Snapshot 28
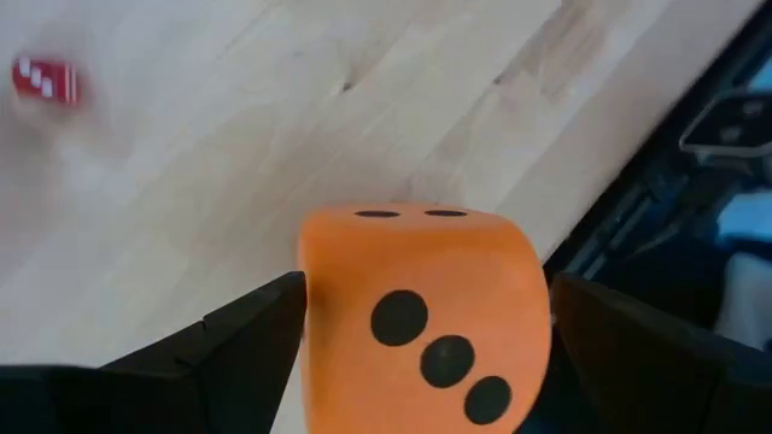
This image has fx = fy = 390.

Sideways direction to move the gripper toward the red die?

left

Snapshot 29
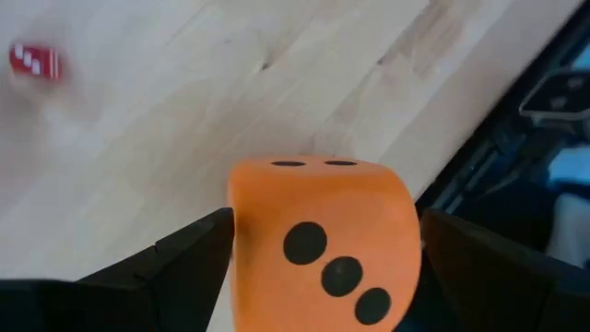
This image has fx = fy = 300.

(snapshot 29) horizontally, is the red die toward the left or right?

left

